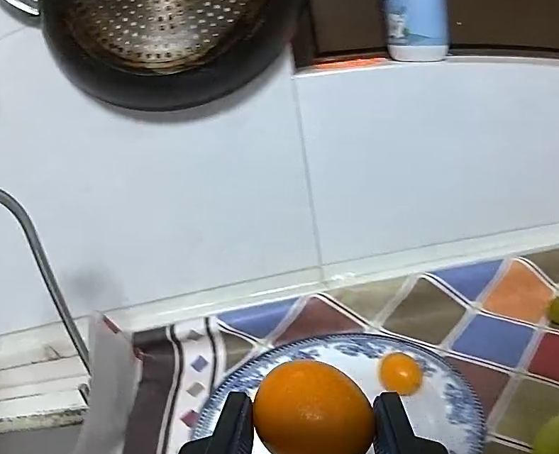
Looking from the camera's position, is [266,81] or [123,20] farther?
[266,81]

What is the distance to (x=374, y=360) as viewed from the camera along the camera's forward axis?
0.356 meters

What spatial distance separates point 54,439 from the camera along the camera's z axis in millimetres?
354

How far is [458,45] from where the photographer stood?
427mm

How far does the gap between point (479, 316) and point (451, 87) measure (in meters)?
0.228

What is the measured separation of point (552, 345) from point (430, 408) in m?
0.148

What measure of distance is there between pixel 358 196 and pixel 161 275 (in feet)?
0.670

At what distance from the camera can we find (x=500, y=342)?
354 mm

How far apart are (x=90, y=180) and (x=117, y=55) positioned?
0.403 ft

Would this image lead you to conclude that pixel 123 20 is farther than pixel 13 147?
No

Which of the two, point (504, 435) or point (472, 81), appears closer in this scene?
point (504, 435)

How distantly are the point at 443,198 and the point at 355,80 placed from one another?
14.8 centimetres

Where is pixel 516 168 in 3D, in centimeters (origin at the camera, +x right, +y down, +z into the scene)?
(24.7, -7.0, 41.0)

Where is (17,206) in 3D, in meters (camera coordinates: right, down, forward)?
(-0.191, -0.021, 0.278)

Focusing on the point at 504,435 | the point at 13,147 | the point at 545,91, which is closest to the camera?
the point at 504,435

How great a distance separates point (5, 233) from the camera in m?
0.381

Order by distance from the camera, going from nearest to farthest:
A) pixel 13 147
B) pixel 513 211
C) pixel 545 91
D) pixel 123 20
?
pixel 123 20 → pixel 13 147 → pixel 545 91 → pixel 513 211

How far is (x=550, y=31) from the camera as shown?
1.393 feet

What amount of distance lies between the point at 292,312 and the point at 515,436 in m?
0.228

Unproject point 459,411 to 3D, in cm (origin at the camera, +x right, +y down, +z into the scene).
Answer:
(13.1, 13.2, 27.7)

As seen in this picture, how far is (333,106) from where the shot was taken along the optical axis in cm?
37.6

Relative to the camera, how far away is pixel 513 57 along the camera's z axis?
1.330ft

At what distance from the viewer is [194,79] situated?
1.082 feet
